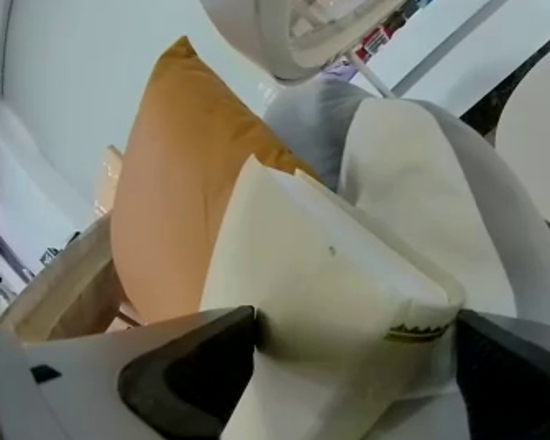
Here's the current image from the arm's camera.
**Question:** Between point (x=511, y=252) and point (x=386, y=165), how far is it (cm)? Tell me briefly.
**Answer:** The Euclidean distance from point (x=386, y=165) to point (x=511, y=252) measures 8.5 cm.

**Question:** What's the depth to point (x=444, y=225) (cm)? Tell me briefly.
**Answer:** Seen from the camera, point (x=444, y=225) lies at a depth of 10.4 cm.

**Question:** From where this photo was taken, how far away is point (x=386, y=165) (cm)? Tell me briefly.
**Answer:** Point (x=386, y=165) is at a depth of 13.4 cm.

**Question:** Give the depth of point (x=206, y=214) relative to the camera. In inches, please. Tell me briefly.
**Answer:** Relative to the camera, point (x=206, y=214) sits at a depth of 10.1 in.

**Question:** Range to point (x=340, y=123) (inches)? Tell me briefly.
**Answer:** Point (x=340, y=123) sits 9.5 in from the camera.

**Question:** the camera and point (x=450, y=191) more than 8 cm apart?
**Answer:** Yes

